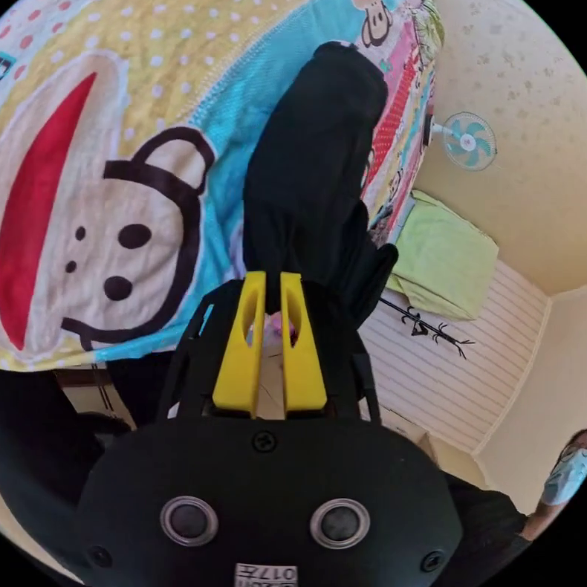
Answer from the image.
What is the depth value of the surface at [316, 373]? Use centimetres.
7.4 cm
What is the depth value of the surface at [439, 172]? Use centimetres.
154.1 cm
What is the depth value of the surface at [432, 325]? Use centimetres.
223.0 cm
